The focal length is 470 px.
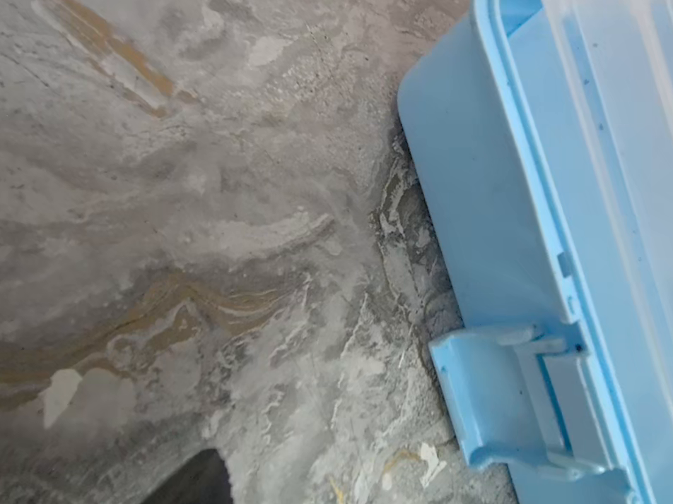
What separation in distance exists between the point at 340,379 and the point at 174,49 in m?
0.119

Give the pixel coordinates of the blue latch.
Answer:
(498, 393)

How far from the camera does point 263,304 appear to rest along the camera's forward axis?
17.1 cm

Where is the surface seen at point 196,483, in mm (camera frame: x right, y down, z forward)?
(-22, 37, 95)

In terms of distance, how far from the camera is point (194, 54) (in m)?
0.174

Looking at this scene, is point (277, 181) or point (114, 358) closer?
point (114, 358)

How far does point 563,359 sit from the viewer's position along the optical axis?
4.53 inches

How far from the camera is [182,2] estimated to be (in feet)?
0.573

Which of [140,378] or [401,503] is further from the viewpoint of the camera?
[401,503]

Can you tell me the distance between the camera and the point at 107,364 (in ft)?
0.503

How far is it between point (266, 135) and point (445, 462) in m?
0.134

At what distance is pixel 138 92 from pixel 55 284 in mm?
57

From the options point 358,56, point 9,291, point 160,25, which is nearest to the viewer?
point 9,291

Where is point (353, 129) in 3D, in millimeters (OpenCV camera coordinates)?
(8, -47, 194)

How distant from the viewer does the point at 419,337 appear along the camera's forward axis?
19.2 cm

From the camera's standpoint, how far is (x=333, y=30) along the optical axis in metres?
0.197

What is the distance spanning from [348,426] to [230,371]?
44 millimetres

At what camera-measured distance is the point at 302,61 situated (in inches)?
7.44
